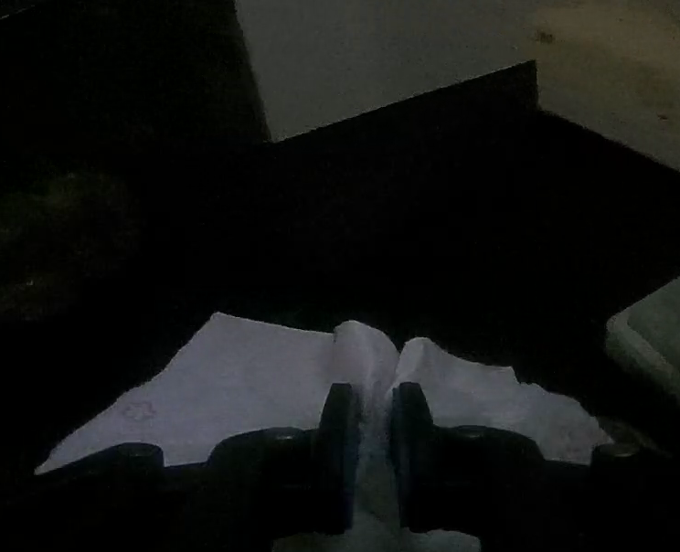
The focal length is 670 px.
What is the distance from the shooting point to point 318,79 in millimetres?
1173

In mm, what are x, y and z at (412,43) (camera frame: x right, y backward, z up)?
(106, -950, 341)

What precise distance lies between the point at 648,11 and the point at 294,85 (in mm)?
888

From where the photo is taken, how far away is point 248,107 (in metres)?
1.241

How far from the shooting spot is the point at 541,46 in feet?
1.411

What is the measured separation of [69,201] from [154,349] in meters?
0.157

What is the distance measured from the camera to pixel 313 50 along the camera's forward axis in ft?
3.740

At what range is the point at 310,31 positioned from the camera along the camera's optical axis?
1117 mm

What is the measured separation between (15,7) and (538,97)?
923 millimetres

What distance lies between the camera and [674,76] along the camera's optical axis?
339mm

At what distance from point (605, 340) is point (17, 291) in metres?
0.320

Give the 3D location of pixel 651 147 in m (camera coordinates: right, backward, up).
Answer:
(0.191, -0.380, 0.077)

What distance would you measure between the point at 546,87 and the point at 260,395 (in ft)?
1.255

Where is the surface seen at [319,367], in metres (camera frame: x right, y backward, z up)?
(-0.004, -0.143, -0.020)

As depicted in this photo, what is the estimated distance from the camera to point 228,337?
0.499 ft

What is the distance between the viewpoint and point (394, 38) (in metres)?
0.991

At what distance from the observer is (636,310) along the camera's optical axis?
26.8 centimetres
